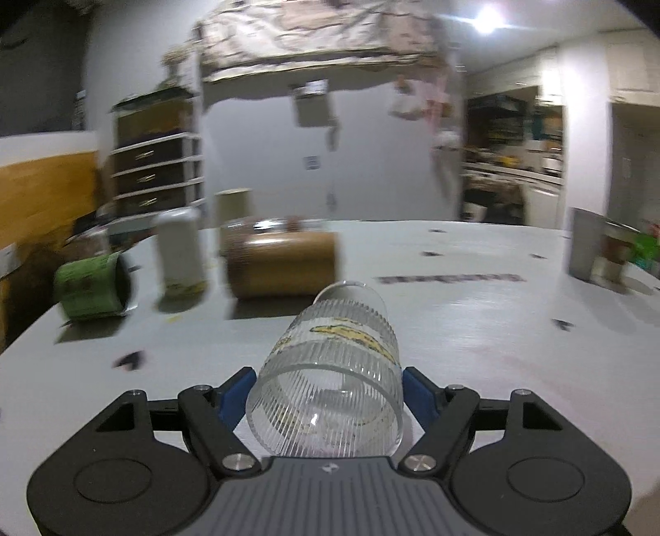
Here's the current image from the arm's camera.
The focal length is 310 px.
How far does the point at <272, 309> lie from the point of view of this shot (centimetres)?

32 centimetres

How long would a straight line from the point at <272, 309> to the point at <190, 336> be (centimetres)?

9 centimetres

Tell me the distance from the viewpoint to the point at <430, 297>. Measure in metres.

0.34 metres

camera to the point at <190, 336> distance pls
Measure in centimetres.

27 centimetres

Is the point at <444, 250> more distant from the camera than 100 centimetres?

no

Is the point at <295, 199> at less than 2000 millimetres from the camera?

yes

